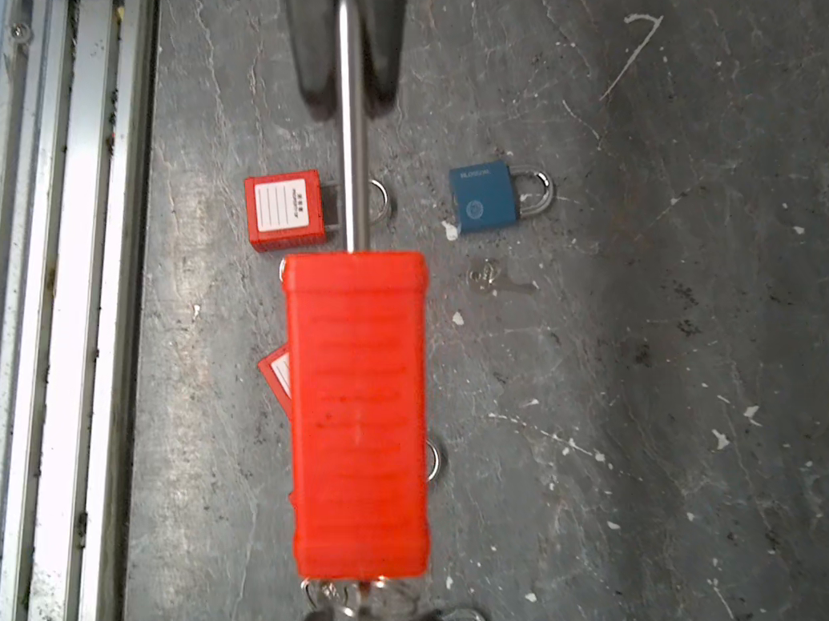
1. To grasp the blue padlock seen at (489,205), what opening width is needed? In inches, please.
About 1.5 inches.
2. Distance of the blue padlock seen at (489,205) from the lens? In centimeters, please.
About 32.7 centimeters.
